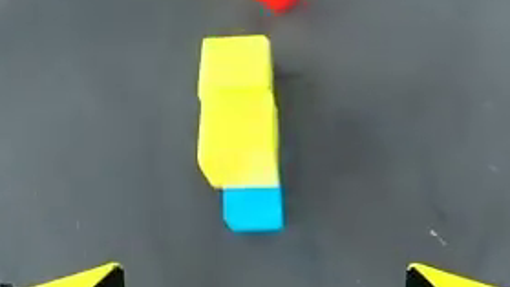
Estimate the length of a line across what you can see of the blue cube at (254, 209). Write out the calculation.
True size: about 3.1 cm
Edges: (223, 209), (282, 209)
Apparent size = 282 - 223 = 59 px
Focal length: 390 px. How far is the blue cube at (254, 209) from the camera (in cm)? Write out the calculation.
Depth = focal length * true size / apparent size = 390 * 3.1 / 59 = 20.5 cm
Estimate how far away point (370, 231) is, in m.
0.22
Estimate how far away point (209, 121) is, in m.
0.15
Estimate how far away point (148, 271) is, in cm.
21.4
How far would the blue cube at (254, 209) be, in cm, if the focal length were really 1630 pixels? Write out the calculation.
Depth = focal length * true size / apparent size = 1630 * 3.1 / 59 = 85.6 cm
